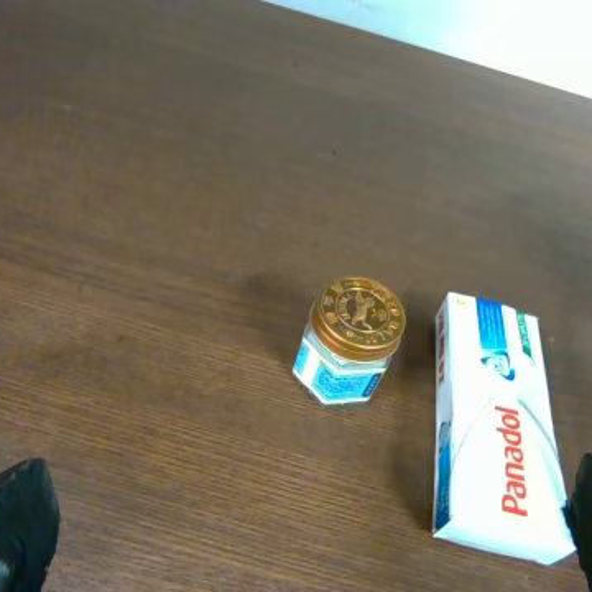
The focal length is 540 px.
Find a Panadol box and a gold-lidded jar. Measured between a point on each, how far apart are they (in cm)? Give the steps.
Panadol box: at (499, 428), depth ≈ 23.0 cm
Gold-lidded jar: at (351, 339), depth ≈ 21.7 cm
Difference across the image ≈ 7.6 cm
Depth difference = 23.0 - 21.7 = 1.3 cm
Total distance = sqrt(difference across the image^2 + depth difference^2) = sqrt(7.6^2 + 1.3^2) = 7.7 cm
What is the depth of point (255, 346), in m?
0.267
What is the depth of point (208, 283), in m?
0.286
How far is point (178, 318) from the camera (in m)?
0.267
